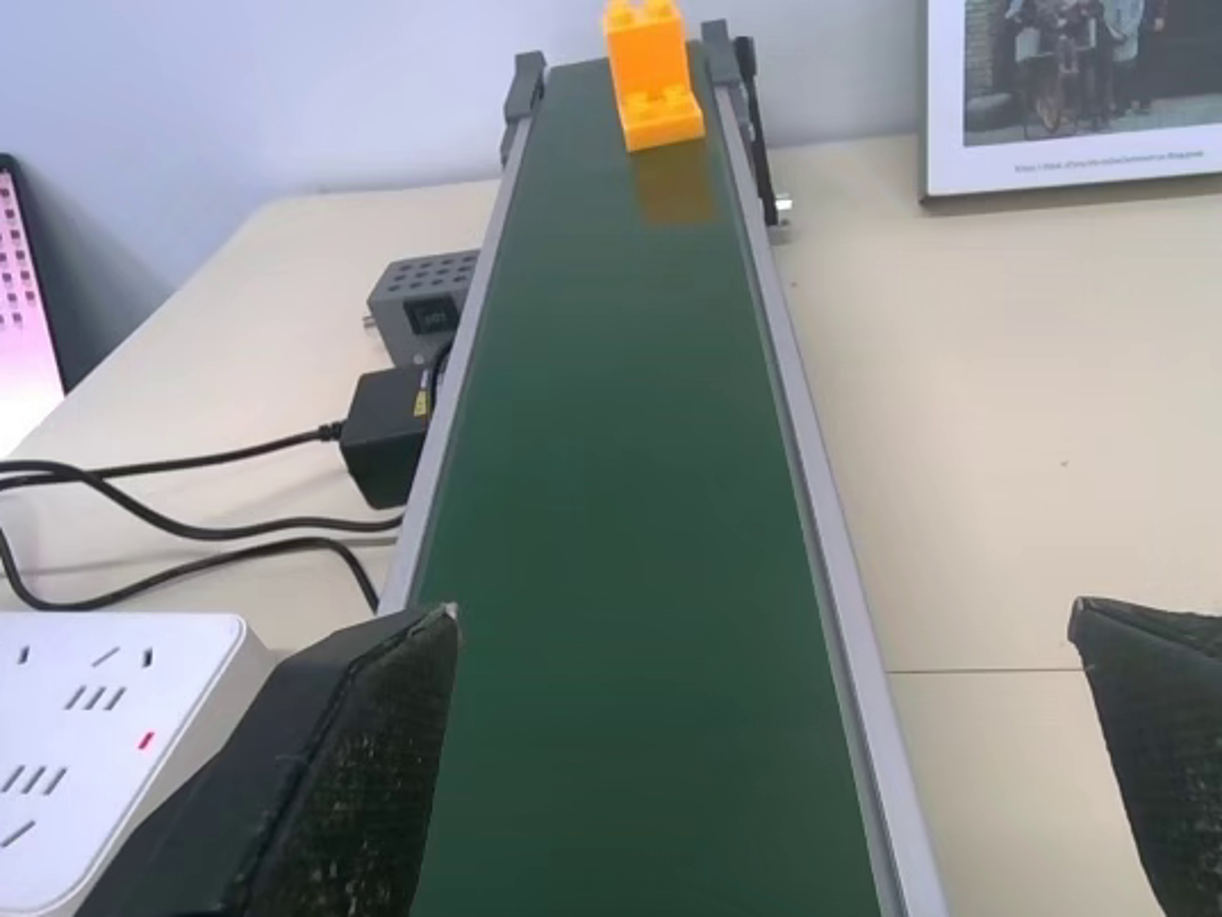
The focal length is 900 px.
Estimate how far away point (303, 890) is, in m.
0.063
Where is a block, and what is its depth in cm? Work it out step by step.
Pixel: (649, 73)
Edges: (613, 78), (689, 63)
Apparent size = sqrt((689 - 613)^2 + (78 - 63)^2) = 77 px
Actual size ≈ 3.4 cm
Depth = focal length * actual size / apparent size = 900 * 3.4 / 77 = 39.7 cm
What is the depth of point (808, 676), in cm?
16.7
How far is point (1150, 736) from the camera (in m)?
0.086
